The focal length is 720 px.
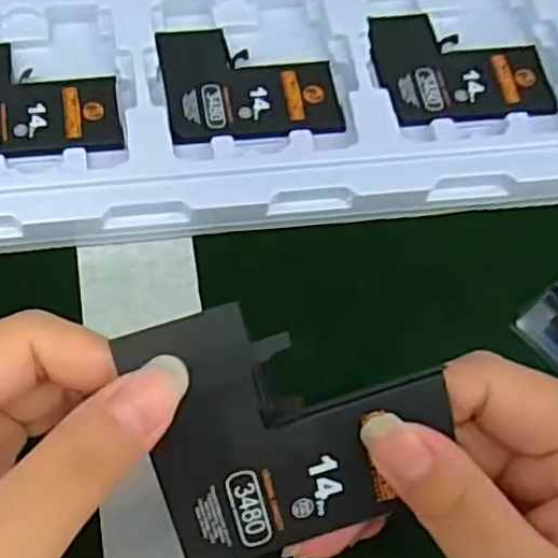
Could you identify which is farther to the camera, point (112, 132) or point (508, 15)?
point (508, 15)

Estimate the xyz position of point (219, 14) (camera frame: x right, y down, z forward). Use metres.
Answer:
(-0.031, -0.126, 0.365)

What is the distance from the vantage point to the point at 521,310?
34.3 centimetres

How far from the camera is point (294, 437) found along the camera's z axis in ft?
0.612

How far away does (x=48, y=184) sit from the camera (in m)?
0.302

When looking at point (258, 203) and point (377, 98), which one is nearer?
point (258, 203)

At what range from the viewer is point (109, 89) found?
13.16 inches

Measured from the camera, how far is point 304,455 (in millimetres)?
189

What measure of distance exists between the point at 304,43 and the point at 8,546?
289 millimetres

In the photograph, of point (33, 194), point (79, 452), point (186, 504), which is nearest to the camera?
point (79, 452)

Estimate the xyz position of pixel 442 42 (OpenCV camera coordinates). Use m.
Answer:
(0.074, -0.111, 0.382)

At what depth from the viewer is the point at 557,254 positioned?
36.1cm

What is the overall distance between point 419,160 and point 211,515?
0.205 meters

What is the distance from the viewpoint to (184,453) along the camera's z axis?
179mm

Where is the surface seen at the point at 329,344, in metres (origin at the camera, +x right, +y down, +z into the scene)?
(0.020, 0.029, 0.320)

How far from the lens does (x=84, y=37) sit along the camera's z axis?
0.346 metres

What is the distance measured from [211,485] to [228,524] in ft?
0.042

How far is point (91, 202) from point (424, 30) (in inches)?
7.46

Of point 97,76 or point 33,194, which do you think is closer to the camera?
point 33,194

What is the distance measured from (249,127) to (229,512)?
0.199 m

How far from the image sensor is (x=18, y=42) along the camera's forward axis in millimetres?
339

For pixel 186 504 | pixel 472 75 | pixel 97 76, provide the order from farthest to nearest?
pixel 472 75 → pixel 97 76 → pixel 186 504

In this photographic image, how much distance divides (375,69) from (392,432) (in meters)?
0.226
